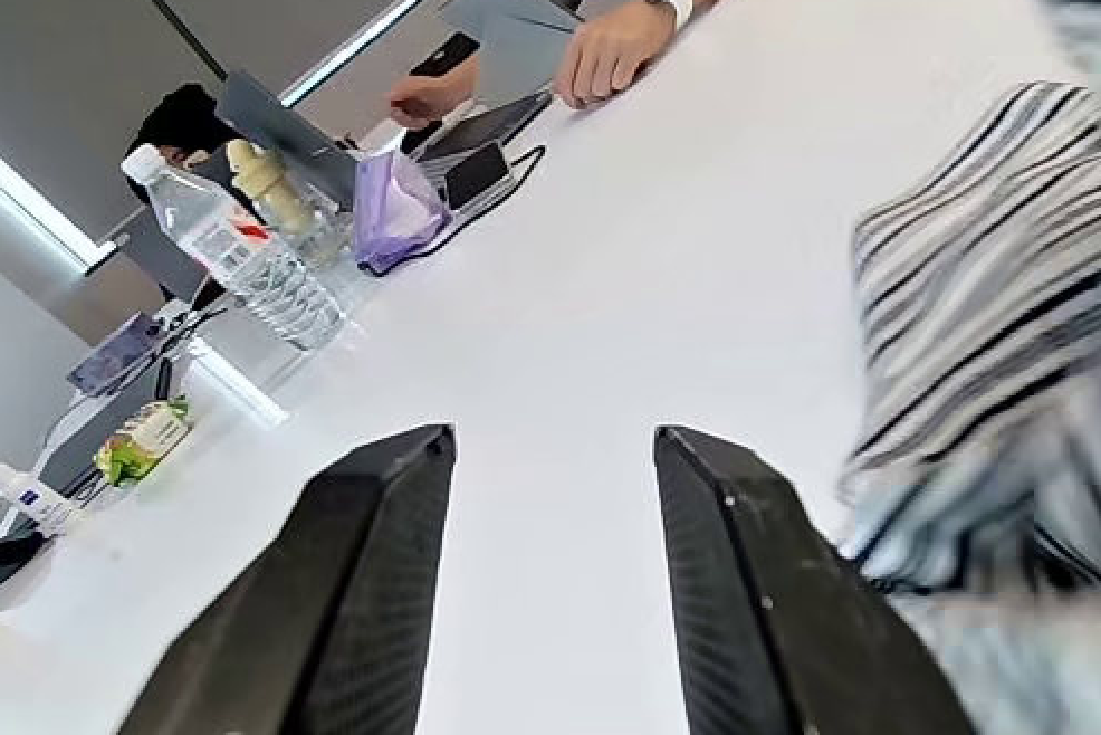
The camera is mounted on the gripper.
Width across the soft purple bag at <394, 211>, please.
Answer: 9.7 cm
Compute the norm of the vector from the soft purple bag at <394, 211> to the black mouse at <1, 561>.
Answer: 56.1 cm
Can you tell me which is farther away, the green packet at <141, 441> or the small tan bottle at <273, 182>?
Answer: The small tan bottle
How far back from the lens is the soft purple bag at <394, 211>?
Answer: 72.0 cm
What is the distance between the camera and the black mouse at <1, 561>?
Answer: 72.0 cm
